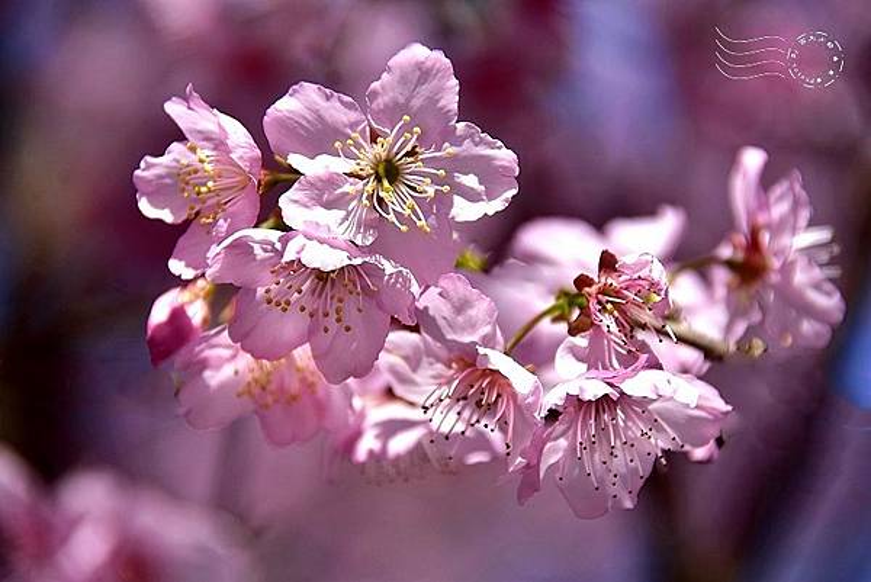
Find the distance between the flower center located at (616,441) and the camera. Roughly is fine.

Roughly 21 centimeters.

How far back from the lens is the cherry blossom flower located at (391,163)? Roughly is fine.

Roughly 21 centimeters.

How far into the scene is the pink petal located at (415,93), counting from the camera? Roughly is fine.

Roughly 21 centimeters.

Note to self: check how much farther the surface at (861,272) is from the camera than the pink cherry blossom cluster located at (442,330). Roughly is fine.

Roughly 11 centimeters.

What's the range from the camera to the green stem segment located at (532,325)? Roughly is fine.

Roughly 22 centimeters.

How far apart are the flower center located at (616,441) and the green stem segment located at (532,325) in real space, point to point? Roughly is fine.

Roughly 2 centimeters.

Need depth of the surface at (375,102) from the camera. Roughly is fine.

Roughly 21 centimeters.

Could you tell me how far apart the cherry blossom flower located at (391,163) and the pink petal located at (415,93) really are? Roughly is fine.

Roughly 1 centimeter.

